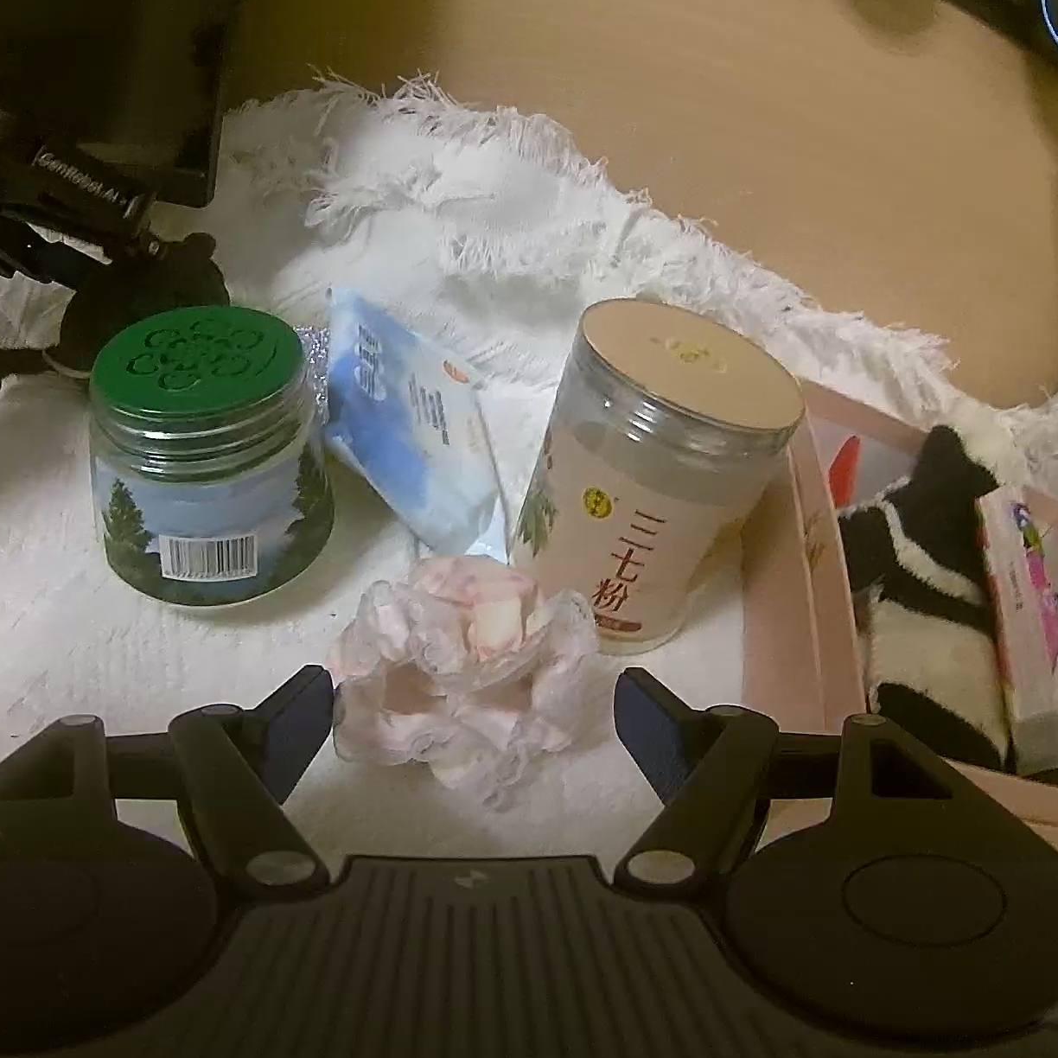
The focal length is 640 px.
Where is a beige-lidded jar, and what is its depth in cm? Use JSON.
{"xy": [662, 495], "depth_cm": 17.0}
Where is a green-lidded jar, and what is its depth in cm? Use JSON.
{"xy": [203, 460], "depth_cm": 15.8}
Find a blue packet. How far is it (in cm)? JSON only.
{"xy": [421, 425], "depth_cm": 24.3}
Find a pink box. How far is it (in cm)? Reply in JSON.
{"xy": [793, 634], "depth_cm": 19.1}
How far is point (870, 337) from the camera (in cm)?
29.6
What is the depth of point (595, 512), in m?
0.183
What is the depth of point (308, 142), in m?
0.298
